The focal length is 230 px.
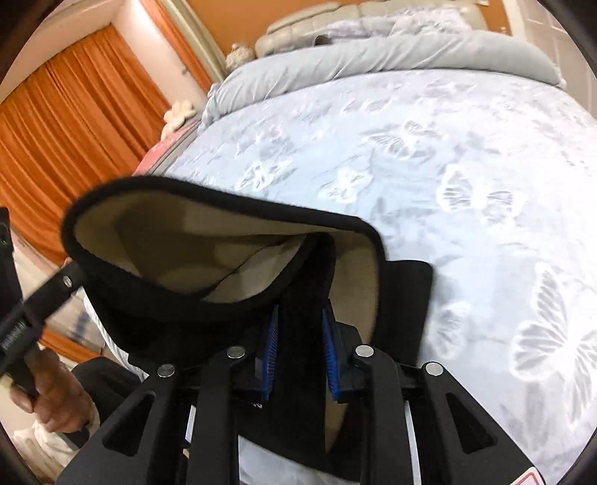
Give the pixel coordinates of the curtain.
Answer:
(75, 123)

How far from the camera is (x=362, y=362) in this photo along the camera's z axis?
71 mm

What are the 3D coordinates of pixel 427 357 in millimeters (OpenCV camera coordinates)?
(98, 82, 145)

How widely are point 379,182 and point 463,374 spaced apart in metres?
0.239

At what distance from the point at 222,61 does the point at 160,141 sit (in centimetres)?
107.2

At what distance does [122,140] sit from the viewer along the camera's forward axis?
5.228 ft

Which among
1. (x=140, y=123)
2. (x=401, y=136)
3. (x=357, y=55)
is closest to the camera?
(x=401, y=136)

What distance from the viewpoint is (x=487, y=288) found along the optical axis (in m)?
0.150

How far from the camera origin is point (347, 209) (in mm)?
274

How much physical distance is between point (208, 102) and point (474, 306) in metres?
1.418

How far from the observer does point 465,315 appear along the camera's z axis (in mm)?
149

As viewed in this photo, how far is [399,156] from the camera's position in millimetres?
295

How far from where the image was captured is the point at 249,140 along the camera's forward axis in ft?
1.937

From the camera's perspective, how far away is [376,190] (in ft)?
0.896

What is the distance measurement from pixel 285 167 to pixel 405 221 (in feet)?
0.820

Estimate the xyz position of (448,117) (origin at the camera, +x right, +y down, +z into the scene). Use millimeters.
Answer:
(275, -246, 311)

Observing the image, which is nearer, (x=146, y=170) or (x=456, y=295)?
(x=456, y=295)
